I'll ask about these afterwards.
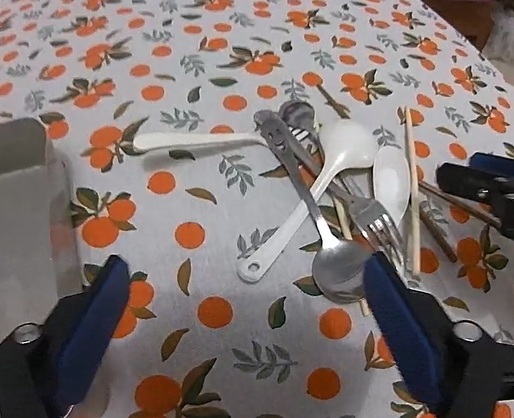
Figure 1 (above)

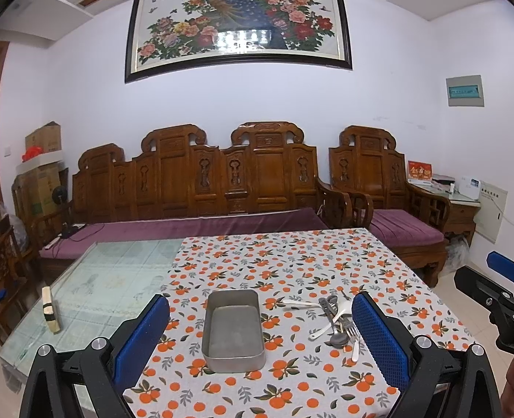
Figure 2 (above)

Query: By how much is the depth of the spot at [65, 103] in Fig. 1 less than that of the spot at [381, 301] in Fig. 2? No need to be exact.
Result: 21 cm.
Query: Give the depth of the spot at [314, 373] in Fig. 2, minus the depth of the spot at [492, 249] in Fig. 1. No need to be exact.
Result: 8 cm.
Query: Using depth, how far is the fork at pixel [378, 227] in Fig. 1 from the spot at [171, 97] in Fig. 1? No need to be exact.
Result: About 21 cm.
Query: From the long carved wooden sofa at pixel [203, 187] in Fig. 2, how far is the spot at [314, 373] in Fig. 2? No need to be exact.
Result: About 142 cm.
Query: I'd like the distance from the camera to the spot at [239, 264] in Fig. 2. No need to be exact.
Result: About 75 cm.
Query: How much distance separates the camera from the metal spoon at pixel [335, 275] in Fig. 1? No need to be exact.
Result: About 24 cm.
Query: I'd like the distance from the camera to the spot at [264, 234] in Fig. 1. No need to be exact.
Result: About 25 cm.
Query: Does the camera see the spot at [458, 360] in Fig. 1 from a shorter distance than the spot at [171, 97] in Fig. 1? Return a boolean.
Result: True
